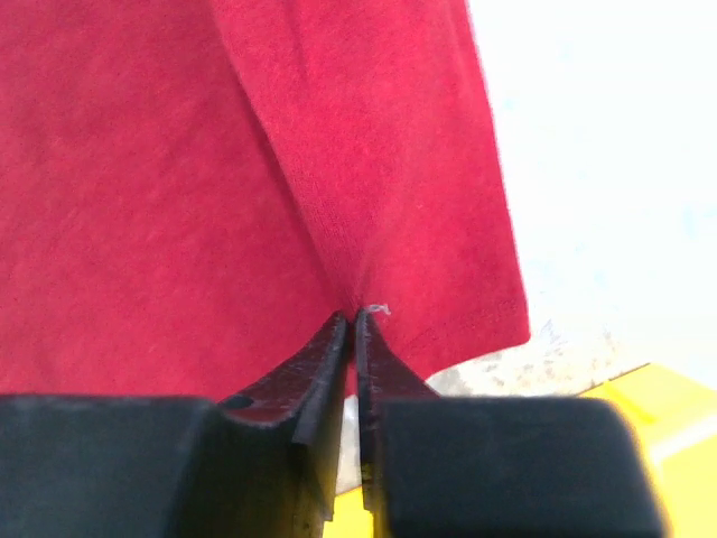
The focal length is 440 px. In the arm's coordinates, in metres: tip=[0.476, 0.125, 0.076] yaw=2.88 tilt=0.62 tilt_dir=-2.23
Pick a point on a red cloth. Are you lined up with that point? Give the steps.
Red cloth: pixel (230, 170)
Where the gripper would land, going straight down: (324, 270)
Gap right in the picture ~ -0.037 m
Gap up in the picture ~ 0.046 m
Picture right, in the arm's axes = (cos(yaw), sin(yaw)) = (cos(2.88), sin(2.88)) = (-0.966, 0.259)
Picture up, in the arm's axes = (-sin(yaw), cos(yaw)) = (-0.259, -0.966)
Move = gap right * picture right + gap up * picture up = -0.037 * (-0.966, 0.259) + 0.046 * (-0.259, -0.966) = (0.024, -0.054) m
Goal = tip + move = (0.476, 0.125) + (0.024, -0.054) = (0.500, 0.071) m
Length of the move = sqrt(0.024**2 + (-0.054)**2) = 0.059 m
Lined up (within 0.02 m)? 0.059 >= 0.02, so no
